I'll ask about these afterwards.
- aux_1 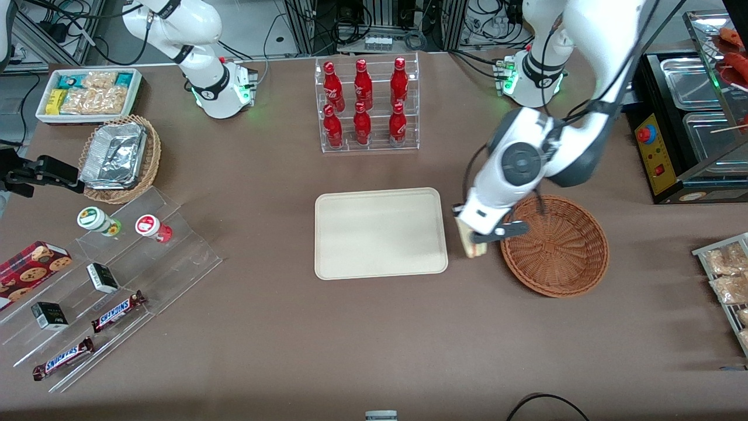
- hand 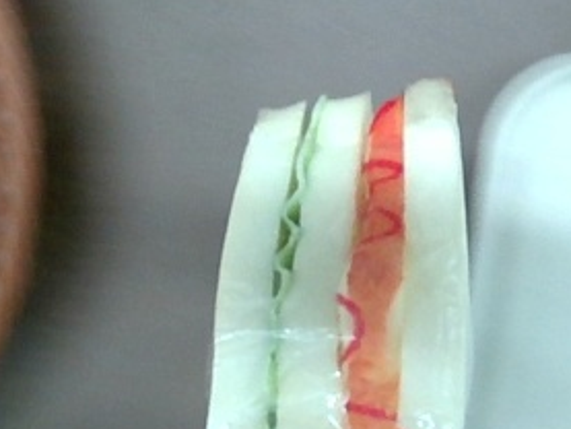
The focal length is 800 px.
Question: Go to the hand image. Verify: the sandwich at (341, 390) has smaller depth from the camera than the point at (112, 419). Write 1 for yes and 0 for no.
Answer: 1

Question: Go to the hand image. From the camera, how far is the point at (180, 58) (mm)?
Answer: Approx. 304 mm.

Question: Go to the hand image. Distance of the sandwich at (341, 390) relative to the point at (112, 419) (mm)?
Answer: Approx. 224 mm.

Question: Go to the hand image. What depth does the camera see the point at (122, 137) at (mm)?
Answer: Approx. 312 mm.

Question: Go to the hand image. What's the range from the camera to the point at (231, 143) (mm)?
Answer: Approx. 307 mm.

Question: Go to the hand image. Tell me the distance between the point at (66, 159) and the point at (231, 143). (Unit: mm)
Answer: Approx. 62 mm.

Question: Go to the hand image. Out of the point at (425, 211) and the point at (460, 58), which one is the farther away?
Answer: The point at (460, 58).

